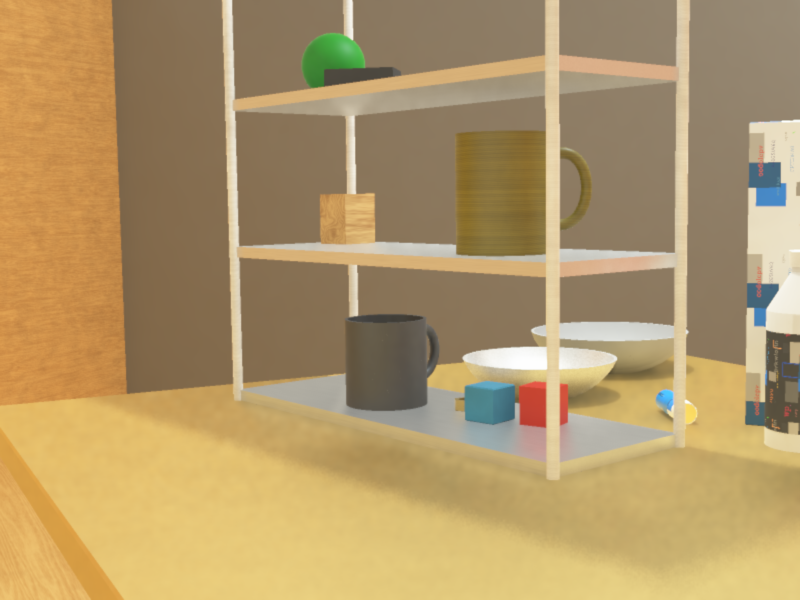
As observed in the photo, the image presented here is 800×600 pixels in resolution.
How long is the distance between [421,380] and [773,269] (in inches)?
13.57

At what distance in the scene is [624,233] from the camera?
416.1 cm

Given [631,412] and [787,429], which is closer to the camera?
[787,429]

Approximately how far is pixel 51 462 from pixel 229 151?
397 mm

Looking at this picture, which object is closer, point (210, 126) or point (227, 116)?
point (227, 116)

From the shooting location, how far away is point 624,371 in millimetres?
1322

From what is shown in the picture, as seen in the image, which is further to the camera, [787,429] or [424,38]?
[424,38]

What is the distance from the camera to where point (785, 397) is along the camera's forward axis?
0.925 m

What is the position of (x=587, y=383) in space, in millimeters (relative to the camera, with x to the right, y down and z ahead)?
(194, 86, 1149)

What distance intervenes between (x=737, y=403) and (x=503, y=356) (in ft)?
0.873

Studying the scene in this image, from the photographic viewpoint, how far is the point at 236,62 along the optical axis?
4.916m

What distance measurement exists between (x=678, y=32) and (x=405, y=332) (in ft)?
1.213

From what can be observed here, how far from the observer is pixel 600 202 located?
4.193 metres

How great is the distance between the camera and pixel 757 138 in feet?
3.303

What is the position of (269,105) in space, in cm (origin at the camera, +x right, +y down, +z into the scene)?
(-13.1, -19.5, 111.5)

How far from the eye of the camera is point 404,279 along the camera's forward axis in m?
4.618

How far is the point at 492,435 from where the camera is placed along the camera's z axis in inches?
37.57
